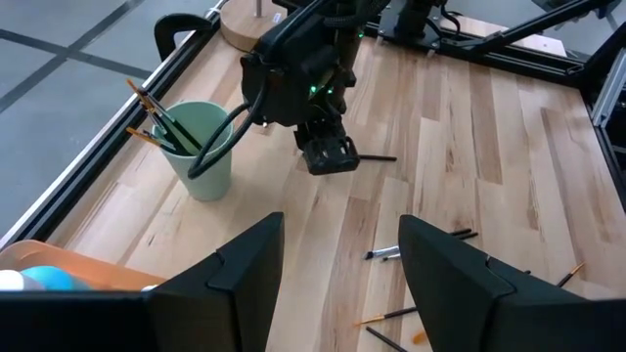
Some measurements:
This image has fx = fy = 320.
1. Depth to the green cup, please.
approximately 14.3 inches
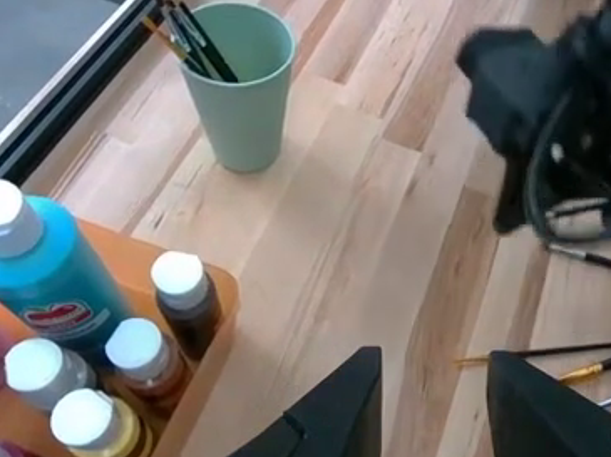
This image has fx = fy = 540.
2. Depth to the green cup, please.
approximately 14.7 inches
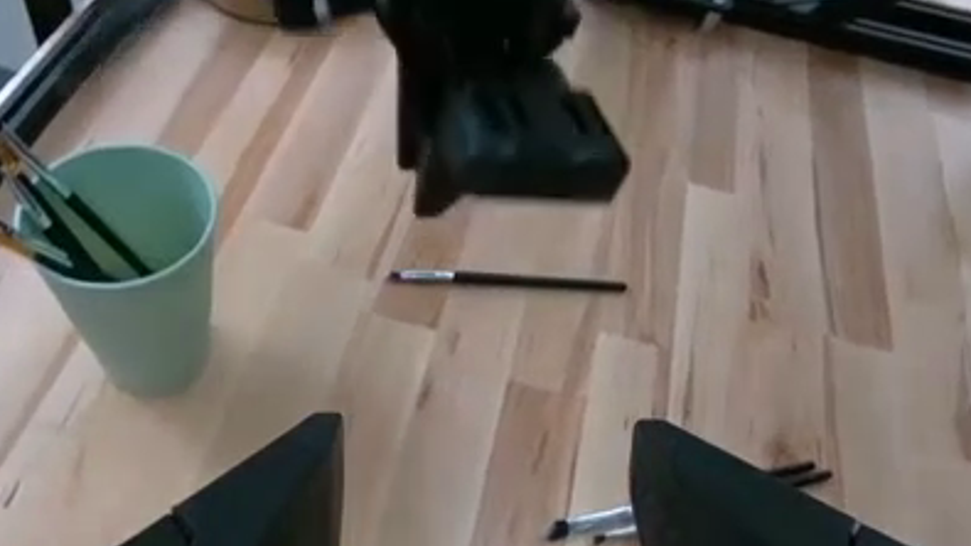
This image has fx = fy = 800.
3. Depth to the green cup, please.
approximately 13.5 inches
